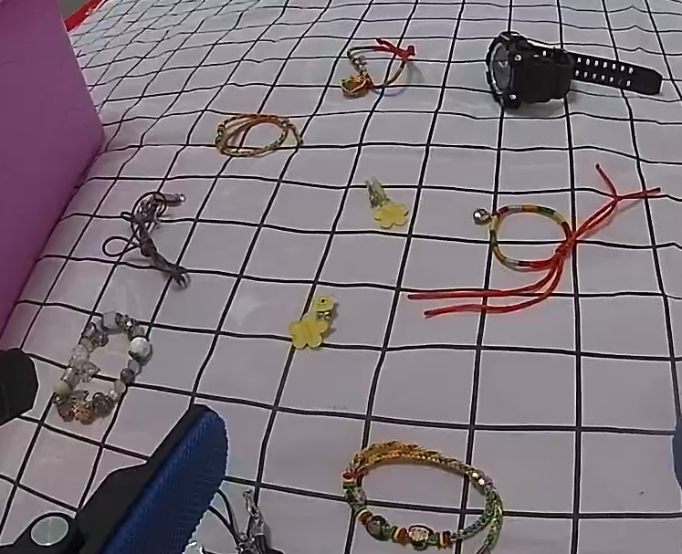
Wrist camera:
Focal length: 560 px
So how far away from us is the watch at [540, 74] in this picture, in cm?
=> ~35.1 centimetres
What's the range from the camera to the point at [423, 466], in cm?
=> ~23.5 centimetres
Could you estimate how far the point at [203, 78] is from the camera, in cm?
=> ~48.3 centimetres
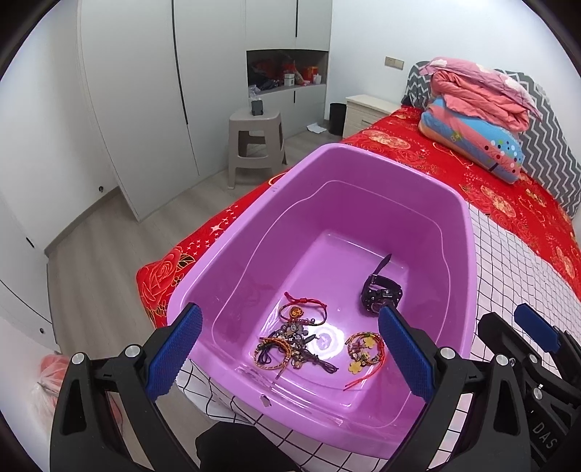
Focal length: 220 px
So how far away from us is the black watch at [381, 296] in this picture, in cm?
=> ~32.3 centimetres
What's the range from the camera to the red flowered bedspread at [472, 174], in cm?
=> ~73.7 centimetres
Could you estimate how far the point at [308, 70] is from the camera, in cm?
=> ~174.9 centimetres
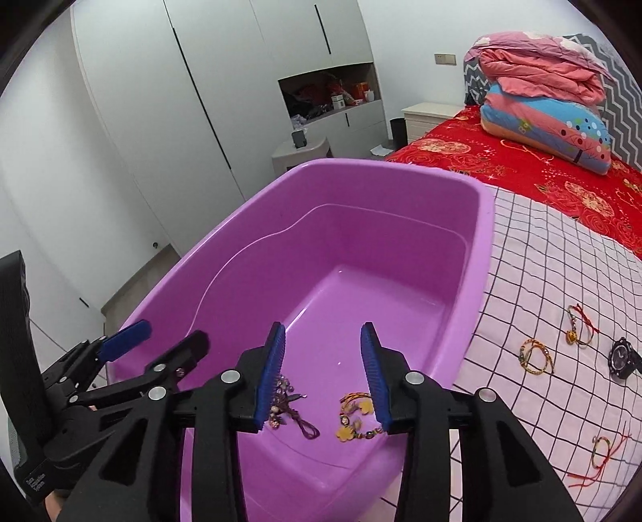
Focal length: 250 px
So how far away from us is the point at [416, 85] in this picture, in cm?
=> ~148.4 centimetres
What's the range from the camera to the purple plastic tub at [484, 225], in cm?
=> ~15.8 centimetres
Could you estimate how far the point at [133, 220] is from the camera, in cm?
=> ~144.4 centimetres
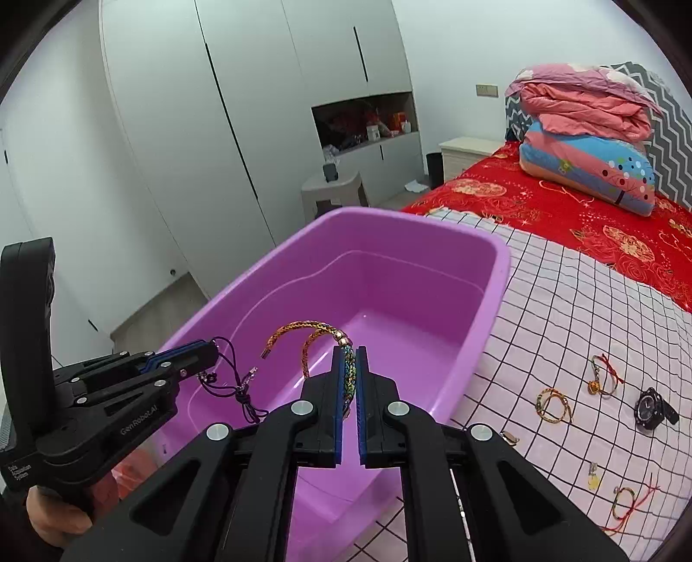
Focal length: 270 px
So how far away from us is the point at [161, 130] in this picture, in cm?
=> ~84.9 centimetres
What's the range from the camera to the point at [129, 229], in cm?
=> ~135.4 centimetres
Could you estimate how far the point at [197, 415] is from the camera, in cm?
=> ~25.2 centimetres
